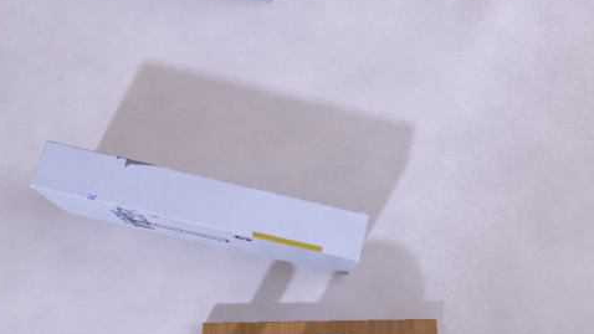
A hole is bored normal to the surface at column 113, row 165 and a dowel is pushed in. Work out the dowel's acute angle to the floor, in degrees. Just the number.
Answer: 90
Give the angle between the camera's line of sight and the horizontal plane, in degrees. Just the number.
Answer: 73
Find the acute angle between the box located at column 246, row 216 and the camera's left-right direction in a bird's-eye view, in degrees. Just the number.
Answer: 13
